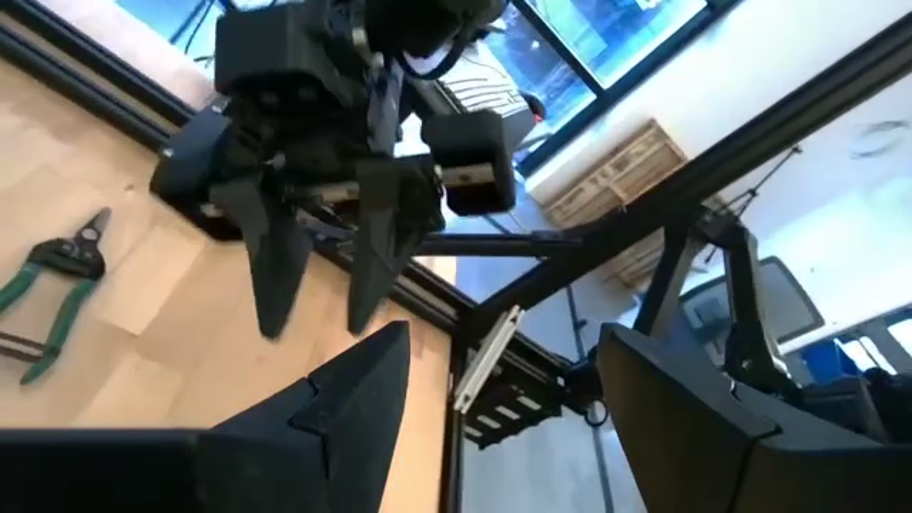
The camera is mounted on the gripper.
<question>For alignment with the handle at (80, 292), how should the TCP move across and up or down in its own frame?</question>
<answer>It's 30.9 centimeters to the left and 9.0 centimeters down in the gripper's frame.</answer>
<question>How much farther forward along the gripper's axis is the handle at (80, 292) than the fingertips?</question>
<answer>I'd say 23.1 centimeters.</answer>
